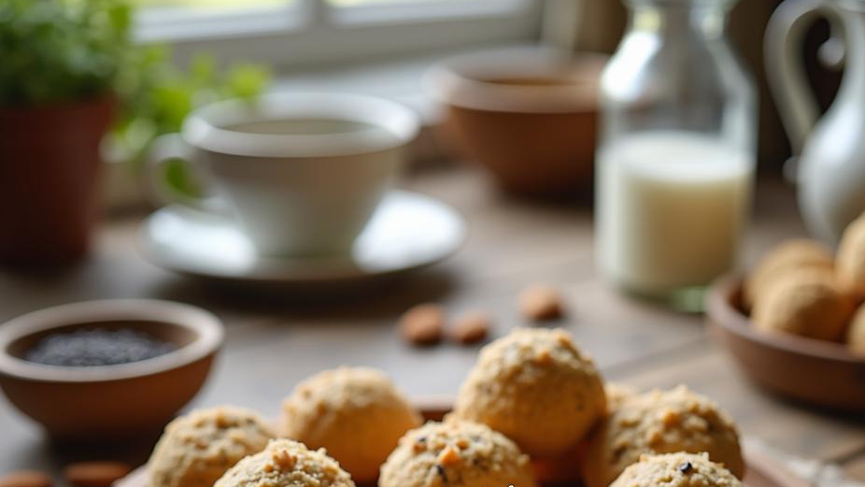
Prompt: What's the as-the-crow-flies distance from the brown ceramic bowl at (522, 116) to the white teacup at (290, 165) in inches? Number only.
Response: 7.2

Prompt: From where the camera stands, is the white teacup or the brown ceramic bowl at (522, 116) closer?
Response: white teacup

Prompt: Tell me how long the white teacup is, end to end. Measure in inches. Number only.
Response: 4.7

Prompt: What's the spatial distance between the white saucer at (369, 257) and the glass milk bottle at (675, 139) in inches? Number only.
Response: 6.2

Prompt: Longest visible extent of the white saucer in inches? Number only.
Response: 6.2

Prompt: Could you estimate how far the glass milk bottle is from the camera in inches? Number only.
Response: 37.0

